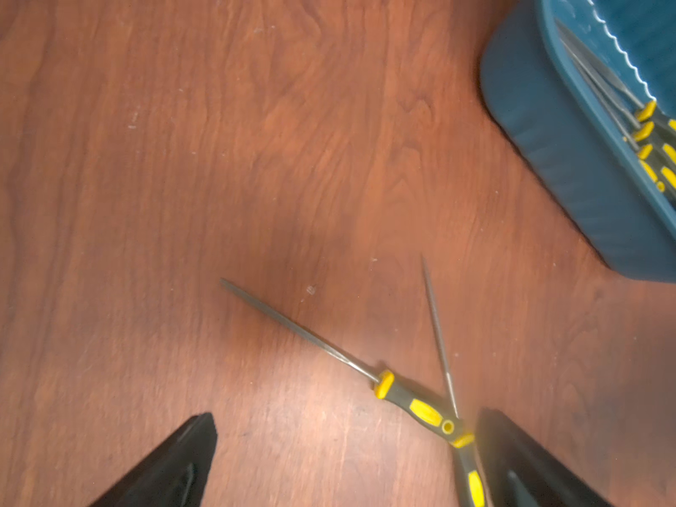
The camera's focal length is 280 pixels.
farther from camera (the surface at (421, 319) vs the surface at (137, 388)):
the surface at (421, 319)
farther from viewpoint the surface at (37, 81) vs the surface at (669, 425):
the surface at (669, 425)
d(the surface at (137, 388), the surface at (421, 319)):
17 centimetres
